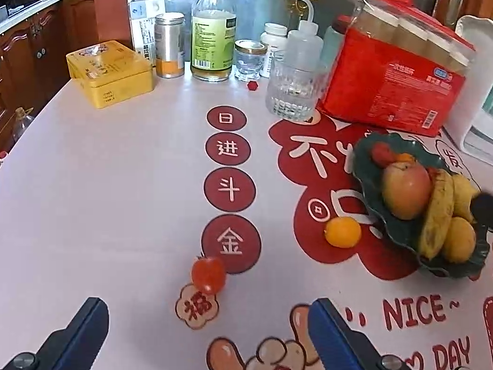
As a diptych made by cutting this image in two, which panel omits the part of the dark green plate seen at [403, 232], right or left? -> left
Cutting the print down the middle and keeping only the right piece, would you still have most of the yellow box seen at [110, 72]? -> no
